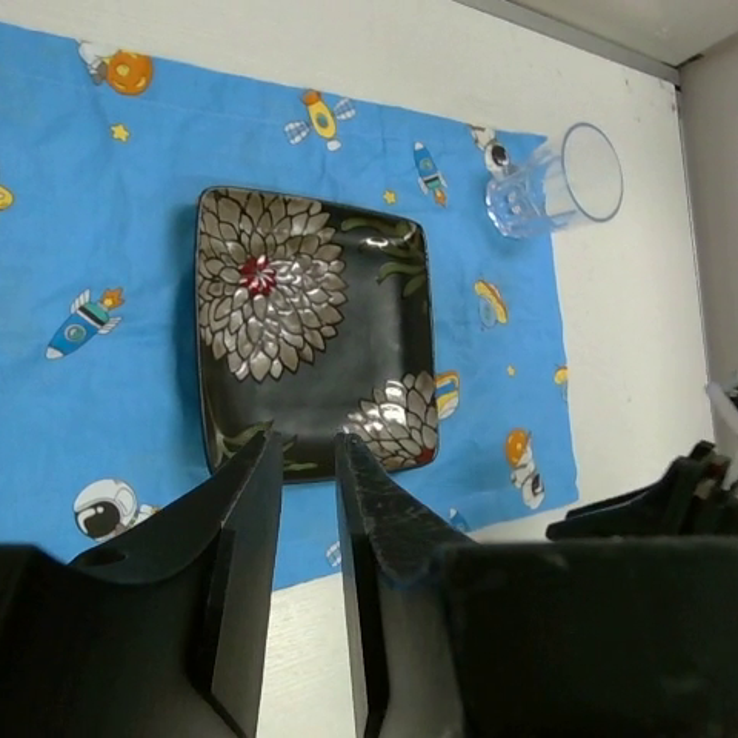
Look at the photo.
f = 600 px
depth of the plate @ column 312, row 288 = 43.1 centimeters.
